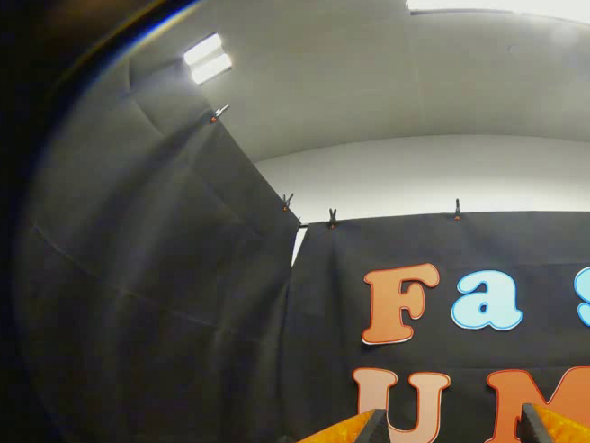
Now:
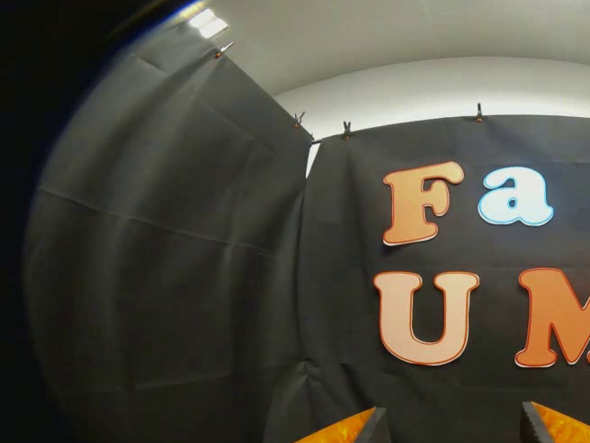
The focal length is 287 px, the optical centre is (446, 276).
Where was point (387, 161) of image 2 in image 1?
[368, 258]
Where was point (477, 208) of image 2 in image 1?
[450, 313]
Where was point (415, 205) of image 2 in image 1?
[392, 307]
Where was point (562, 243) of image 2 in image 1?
[529, 345]
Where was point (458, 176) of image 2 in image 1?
[434, 279]
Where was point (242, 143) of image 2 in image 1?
[234, 229]
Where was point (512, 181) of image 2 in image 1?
[484, 285]
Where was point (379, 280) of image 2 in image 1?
[357, 374]
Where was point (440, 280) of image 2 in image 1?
[414, 379]
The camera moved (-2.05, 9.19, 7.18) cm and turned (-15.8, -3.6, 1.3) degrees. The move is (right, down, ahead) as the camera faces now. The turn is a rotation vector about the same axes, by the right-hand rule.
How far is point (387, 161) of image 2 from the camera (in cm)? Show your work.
Match in image 1: (368, 258)
Lens distortion: too large to triangulate
Depth: about 81.6 cm
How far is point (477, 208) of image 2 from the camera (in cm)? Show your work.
Match in image 1: (450, 313)
Lens distortion: too large to triangulate
Depth: about 73.7 cm
